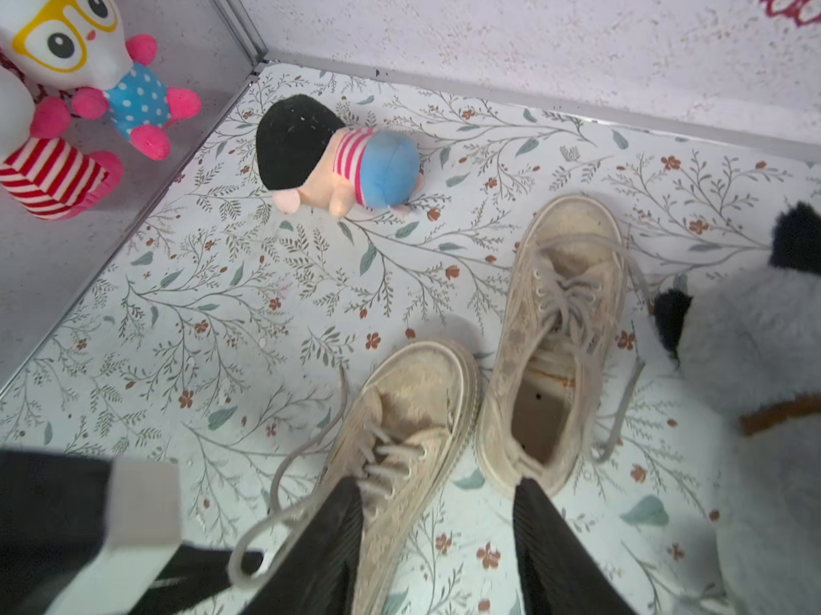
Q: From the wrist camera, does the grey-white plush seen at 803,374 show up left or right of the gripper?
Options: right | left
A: right
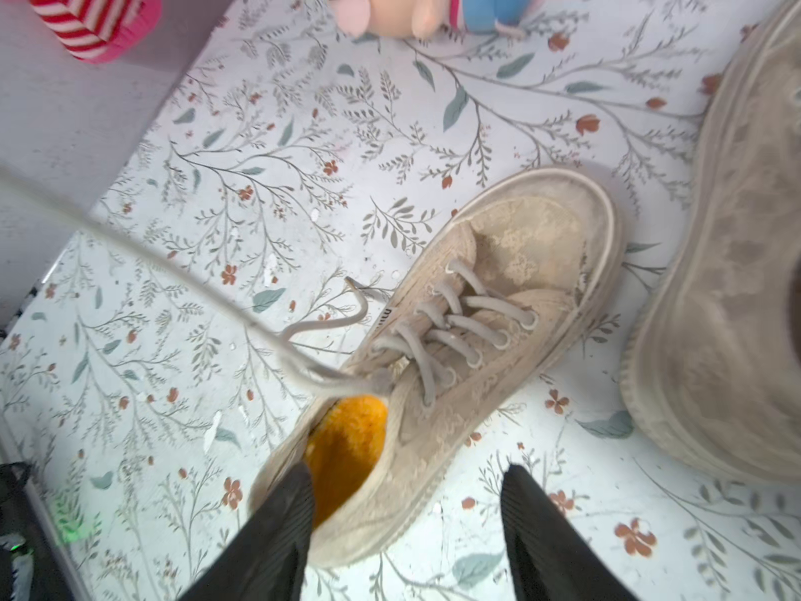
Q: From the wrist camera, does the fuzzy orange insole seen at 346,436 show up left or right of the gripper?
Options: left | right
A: left
